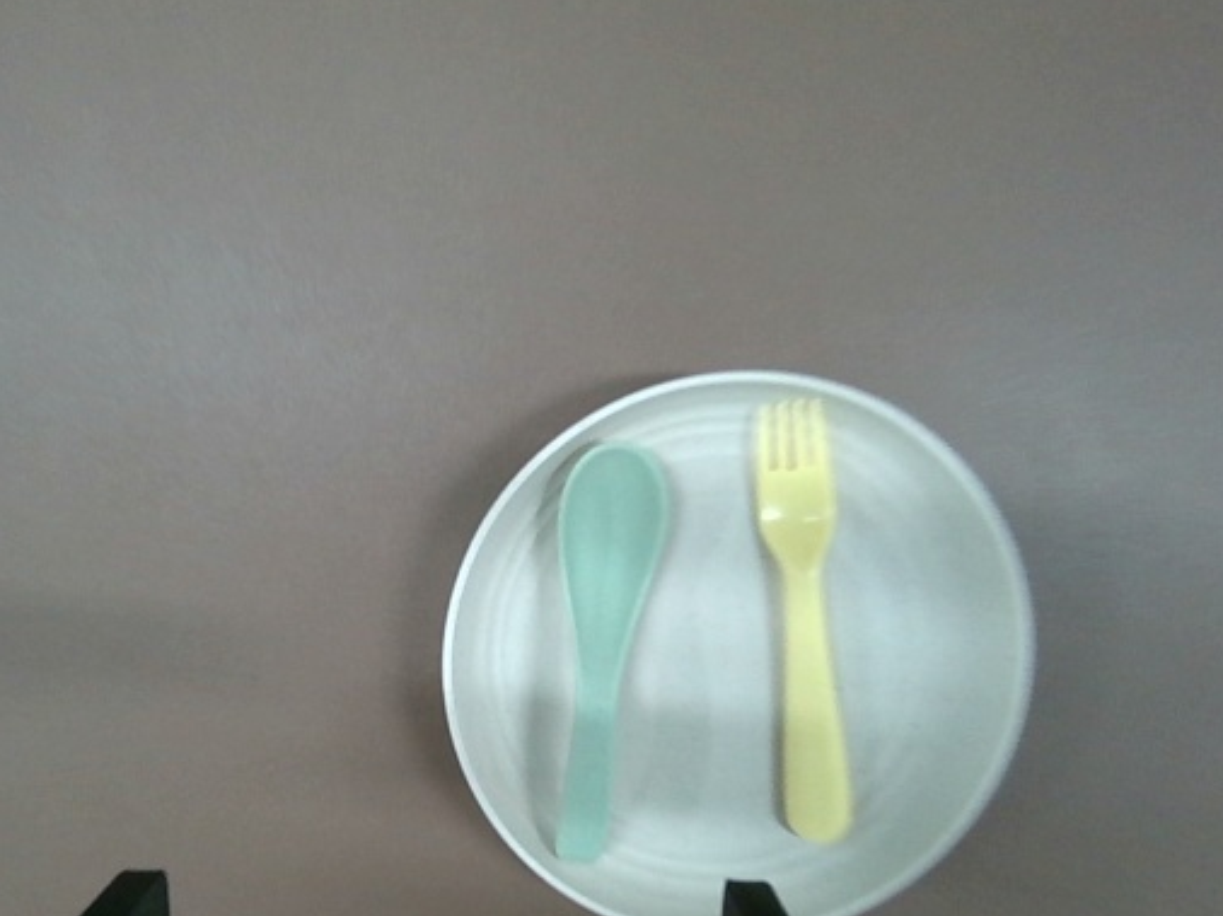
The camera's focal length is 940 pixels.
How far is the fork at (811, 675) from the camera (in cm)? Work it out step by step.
True span ≈ 16.1 cm
Edge pixels: (787, 402), (826, 840)
Span in the image = √((826 − 787)² + (840 − 402)²) = 440 px
Distance from the camera = focal length × true span / span in the image = 940 × 16.1 / 440 = 34.4 cm
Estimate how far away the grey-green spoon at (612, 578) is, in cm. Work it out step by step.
True span ≈ 11.9 cm
Edge pixels: (611, 777), (614, 443)
Span in the image = √((614 − 611)² + (777 − 443)²) = 334 px
Distance from the camera = focal length × true span / span in the image = 940 × 11.9 / 334 = 33.5 cm
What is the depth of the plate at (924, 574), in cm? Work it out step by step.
True span ≈ 20.5 cm
Edge pixels: (443, 685), (1030, 625)
Span in the image = √((1030 − 443)² + (685 − 625)²) = 590 px
Distance from the camera = focal length × true span / span in the image = 940 × 20.5 / 590 = 32.7 cm
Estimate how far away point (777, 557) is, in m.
0.333
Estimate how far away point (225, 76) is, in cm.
30.9
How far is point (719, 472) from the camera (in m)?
0.331
